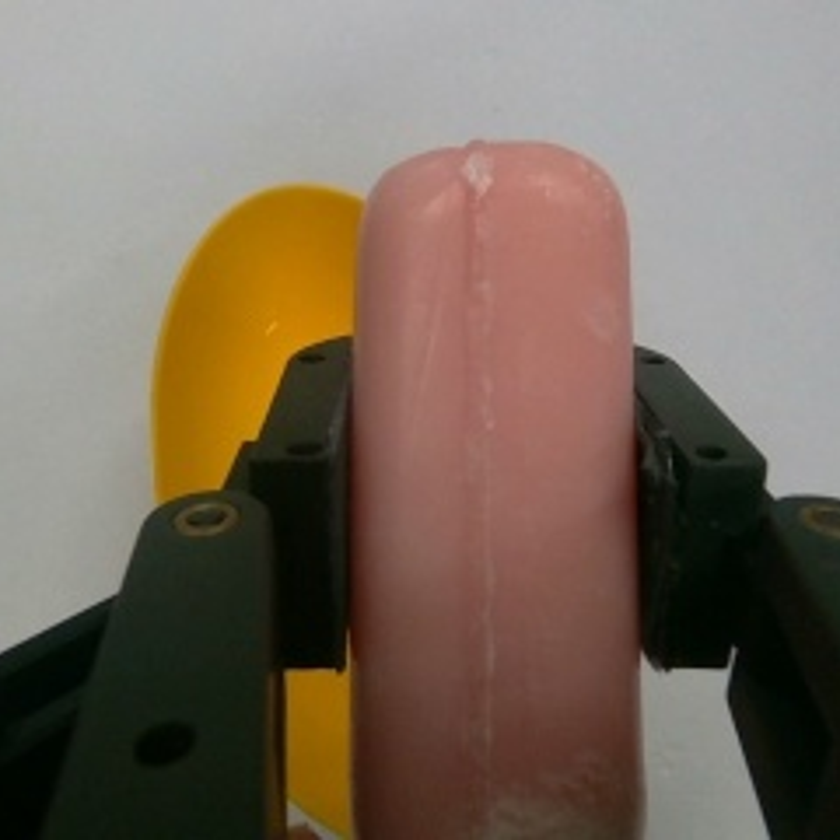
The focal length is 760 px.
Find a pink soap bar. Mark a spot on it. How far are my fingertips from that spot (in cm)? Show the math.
Where the fingertips would meet: at (495, 434), depth ≈ 11.2 cm
Pink soap bar: at (491, 449), depth ≈ 7.7 cm
Forward = object depth − fingertip depth = 7.7 − 11.2 = -3.5 cm
Right of the fingertips ≈ -0.3 cm
Down from the fingertips ≈ 0.1 cm
Total distance = √(forward² + right² + down²) = √((-3.5)² + (-0.3)² + 0.1²) = 3.5 cm
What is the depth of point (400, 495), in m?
0.079
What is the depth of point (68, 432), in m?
0.199
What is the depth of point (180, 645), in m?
0.060
